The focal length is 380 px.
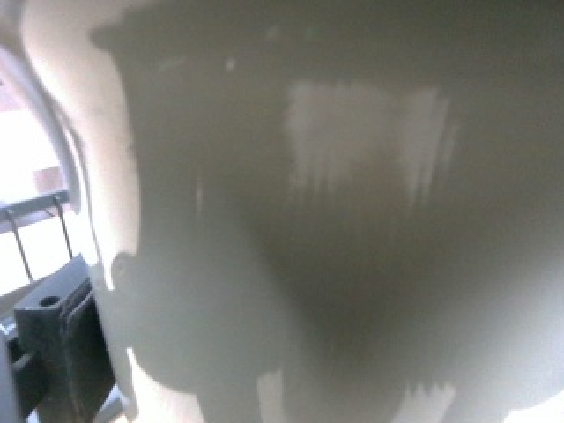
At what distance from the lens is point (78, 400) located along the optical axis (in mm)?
70

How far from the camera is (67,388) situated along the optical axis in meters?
0.068

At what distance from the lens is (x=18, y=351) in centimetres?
6.6

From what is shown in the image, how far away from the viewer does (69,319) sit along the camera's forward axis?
6.5 centimetres

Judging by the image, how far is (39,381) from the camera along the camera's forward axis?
66 millimetres

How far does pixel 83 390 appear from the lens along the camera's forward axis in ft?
0.233

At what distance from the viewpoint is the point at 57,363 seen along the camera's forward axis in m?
0.066

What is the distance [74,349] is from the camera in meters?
0.067

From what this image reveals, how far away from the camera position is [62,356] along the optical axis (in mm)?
66
